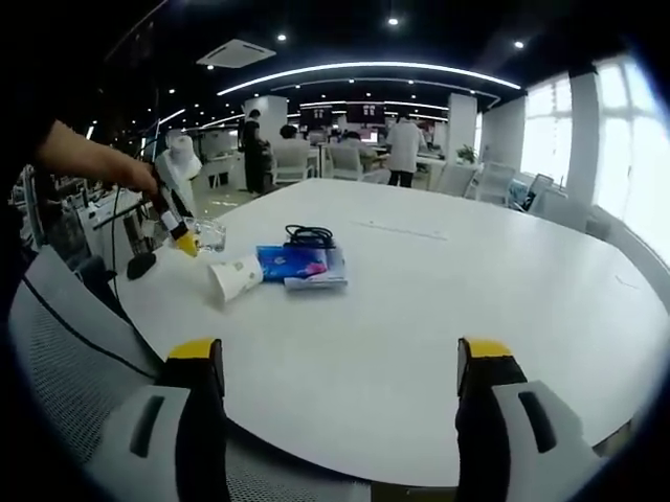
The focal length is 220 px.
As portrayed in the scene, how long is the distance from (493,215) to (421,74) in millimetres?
4988

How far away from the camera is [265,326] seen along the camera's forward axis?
292 mm

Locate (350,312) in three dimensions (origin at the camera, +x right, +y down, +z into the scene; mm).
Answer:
(18, 101, 327)

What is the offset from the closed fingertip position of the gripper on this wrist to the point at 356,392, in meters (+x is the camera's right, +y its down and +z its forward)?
(0.008, 0.108, 0.078)

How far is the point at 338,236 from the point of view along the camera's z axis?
0.565 metres

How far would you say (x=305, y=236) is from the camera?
425 mm

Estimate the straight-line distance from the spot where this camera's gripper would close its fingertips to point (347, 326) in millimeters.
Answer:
182

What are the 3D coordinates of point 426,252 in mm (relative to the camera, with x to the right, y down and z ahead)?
(209, 16, 497)

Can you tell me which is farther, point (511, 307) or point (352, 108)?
point (352, 108)

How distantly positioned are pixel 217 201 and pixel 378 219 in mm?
3807

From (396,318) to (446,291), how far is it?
0.414ft

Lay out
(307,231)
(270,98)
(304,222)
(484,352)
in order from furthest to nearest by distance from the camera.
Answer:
(270,98) → (304,222) → (307,231) → (484,352)

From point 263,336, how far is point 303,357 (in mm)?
67

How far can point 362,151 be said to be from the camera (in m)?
2.400

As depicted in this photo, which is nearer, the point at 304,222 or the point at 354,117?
the point at 304,222

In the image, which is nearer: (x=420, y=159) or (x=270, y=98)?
(x=420, y=159)

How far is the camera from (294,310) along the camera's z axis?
12.88 inches

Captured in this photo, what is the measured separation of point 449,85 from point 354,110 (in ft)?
9.730

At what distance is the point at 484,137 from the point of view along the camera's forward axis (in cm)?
430.8

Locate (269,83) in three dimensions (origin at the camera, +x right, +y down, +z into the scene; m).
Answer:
(-1.791, -4.230, 4.382)

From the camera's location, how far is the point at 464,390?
0.068 m

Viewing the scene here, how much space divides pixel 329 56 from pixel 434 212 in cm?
438.1

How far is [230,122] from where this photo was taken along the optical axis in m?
5.064

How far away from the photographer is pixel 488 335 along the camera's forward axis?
26.1 cm

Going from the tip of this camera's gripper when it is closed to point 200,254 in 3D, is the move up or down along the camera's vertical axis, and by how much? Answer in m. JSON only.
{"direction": "up", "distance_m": 0.034}

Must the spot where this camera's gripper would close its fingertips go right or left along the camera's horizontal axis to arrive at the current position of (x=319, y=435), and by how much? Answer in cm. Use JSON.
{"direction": "left", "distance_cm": 3.0}

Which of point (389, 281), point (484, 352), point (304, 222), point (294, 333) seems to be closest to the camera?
point (484, 352)
